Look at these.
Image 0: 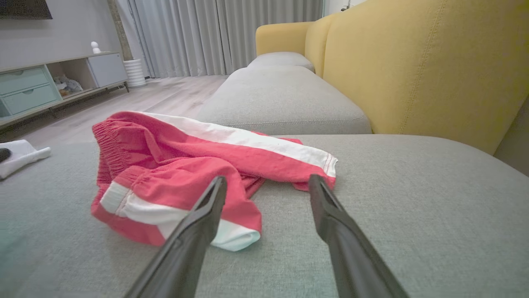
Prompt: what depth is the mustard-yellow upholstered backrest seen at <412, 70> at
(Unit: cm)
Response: 46.7 centimeters

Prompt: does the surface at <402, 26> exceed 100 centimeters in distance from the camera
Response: no

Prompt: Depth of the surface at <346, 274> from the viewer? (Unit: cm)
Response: 6.4 centimeters

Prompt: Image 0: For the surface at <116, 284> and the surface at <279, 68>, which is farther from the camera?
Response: the surface at <279, 68>

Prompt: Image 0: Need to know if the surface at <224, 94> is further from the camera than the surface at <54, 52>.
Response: no

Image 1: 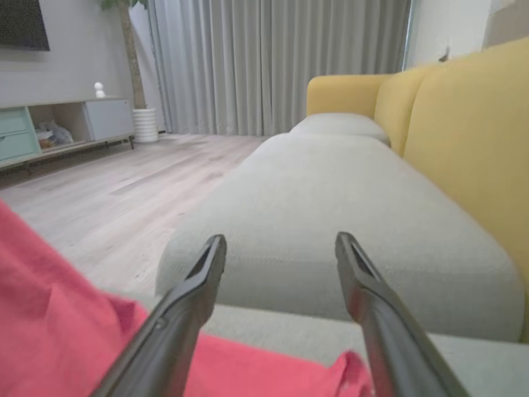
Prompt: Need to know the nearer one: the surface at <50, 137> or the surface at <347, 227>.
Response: the surface at <347, 227>

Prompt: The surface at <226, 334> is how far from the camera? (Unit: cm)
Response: 21.8 centimeters

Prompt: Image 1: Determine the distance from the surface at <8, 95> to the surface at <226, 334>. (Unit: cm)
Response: 274.7 centimeters

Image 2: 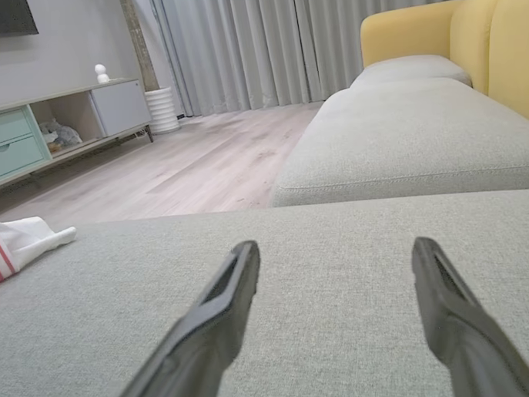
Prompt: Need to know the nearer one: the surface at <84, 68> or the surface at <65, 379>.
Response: the surface at <65, 379>

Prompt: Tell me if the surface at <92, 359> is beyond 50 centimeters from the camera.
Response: no

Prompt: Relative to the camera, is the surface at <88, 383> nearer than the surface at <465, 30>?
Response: yes

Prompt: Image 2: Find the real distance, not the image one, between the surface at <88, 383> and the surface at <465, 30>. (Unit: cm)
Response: 210.8 centimeters

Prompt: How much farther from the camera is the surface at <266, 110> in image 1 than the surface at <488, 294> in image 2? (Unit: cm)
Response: 326.5 centimeters

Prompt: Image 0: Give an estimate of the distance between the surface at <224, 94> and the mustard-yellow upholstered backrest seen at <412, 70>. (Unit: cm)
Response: 59.9 centimeters

